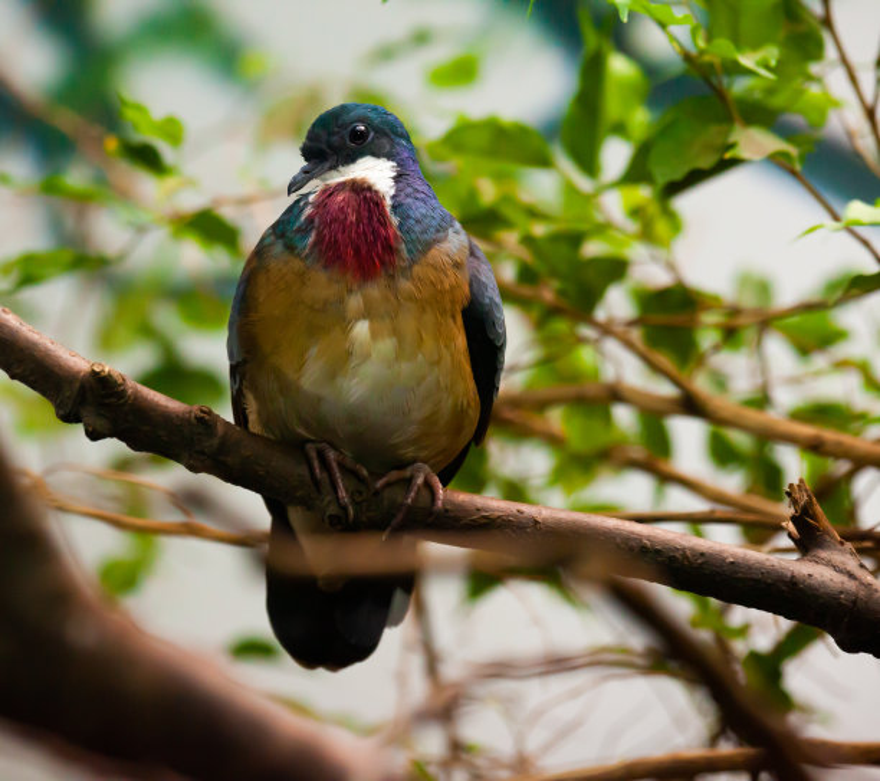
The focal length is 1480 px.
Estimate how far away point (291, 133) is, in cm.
87.5
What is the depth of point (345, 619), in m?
0.655
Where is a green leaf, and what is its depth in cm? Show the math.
Pixel: (587, 102)
Opposite edges: (583, 169), (588, 13)
Size in pixels = √((588 - 583)² + (169 - 13)²) = 156 px
Actual size ≈ 7.1 cm
Distance = focal length × actual size / size in pixels = 1480 × 7.1 / 156 = 67.4 cm
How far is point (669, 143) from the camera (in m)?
0.606
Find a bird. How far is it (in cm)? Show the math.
Pixel: (361, 363)
Opposite edges: (335, 669), (383, 108)
Size in pixels = √((383 - 335)² + (669 - 108)²) = 563 px
Actual size ≈ 23.4 cm
Distance = focal length × actual size / size in pixels = 1480 × 23.4 / 563 = 61.5 cm
